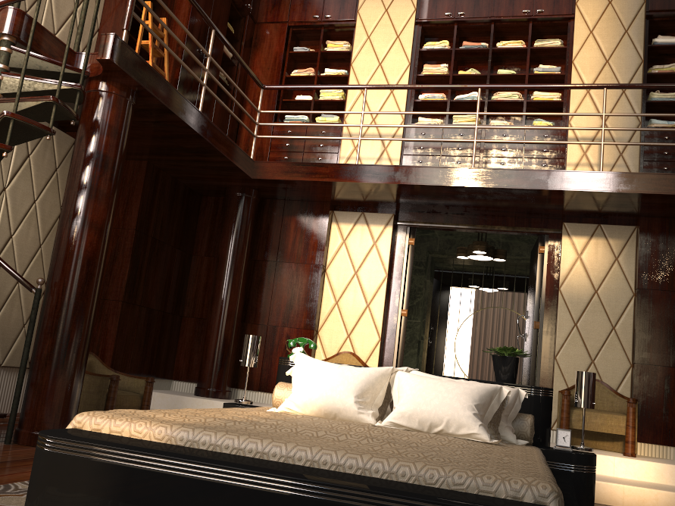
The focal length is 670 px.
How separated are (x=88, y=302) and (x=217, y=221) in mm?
2749

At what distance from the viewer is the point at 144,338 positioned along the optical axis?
5.87 metres

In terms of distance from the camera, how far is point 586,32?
6179 mm

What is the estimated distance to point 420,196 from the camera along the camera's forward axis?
5.83 meters

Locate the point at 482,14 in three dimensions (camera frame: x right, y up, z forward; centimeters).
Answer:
(141, 232, 654)

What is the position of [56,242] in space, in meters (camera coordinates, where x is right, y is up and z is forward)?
(-1.68, 0.07, 4.00)

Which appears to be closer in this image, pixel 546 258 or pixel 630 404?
pixel 630 404

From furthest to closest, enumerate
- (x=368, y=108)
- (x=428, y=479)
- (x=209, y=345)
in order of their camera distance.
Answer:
(x=368, y=108) > (x=209, y=345) > (x=428, y=479)

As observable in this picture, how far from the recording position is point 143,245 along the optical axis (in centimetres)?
576

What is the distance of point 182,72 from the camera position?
5.83 m

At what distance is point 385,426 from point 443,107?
174 inches

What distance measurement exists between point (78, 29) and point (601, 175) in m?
3.86

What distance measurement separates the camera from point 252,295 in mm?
6371

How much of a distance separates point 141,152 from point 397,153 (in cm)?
236

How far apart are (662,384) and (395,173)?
2701 millimetres

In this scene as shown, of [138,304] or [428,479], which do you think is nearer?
[428,479]

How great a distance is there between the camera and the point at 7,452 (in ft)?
11.3

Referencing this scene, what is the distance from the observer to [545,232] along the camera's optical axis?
6025mm

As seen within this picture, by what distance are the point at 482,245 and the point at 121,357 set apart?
3512mm

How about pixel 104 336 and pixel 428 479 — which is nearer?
pixel 428 479

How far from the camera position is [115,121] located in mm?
4137

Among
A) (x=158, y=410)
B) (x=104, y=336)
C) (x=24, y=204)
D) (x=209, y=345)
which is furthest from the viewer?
(x=209, y=345)

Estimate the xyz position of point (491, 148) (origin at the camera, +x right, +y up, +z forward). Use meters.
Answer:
(1.43, 0.97, 6.24)
